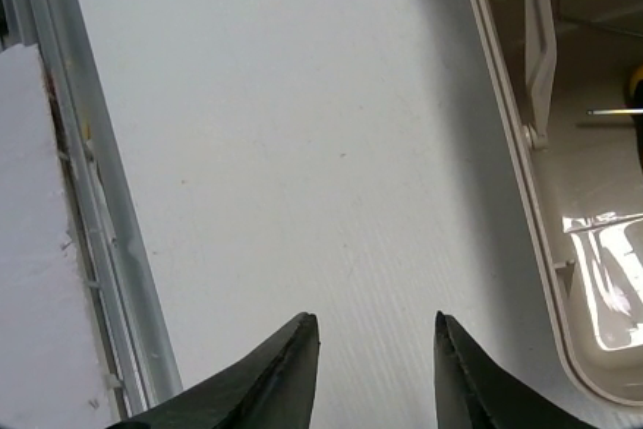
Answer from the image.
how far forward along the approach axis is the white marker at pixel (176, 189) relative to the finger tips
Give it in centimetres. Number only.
can't see any white marker
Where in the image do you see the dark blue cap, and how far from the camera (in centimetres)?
dark blue cap not found
